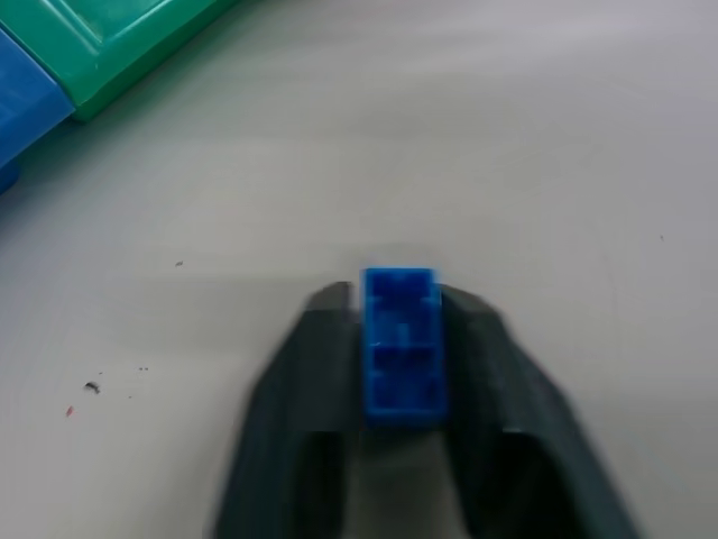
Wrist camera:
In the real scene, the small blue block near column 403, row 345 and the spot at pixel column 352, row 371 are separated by 1.4 cm, point to point.
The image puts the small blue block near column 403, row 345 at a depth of 8.4 cm.
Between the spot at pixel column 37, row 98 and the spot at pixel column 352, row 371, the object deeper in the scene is the spot at pixel column 37, row 98.
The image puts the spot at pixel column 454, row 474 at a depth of 7.6 cm.
